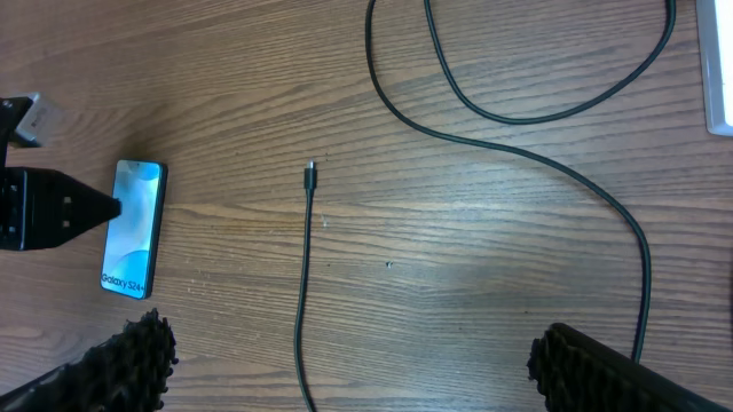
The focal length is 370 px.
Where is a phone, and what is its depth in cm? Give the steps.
Position in the image: (133, 229)
Endpoints: (124, 294), (142, 161)
Span in the image = √((142 - 124)² + (294 - 161)²) = 134 px
Physical span ≈ 15.4 cm
Distance = focal length · physical span / span in the image = 370 · 15.4 / 134 = 42.5 cm
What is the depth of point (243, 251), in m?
0.384
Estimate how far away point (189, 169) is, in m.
0.414
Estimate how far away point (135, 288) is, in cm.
41.8
